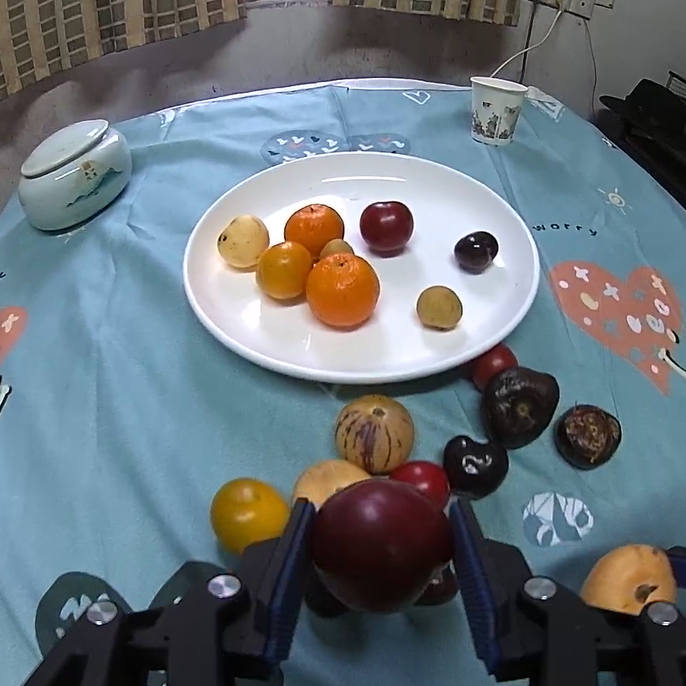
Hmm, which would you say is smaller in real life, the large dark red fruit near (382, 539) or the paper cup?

The large dark red fruit.

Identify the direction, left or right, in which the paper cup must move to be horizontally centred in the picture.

Left.

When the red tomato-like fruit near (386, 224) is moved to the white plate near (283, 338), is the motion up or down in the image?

Down.

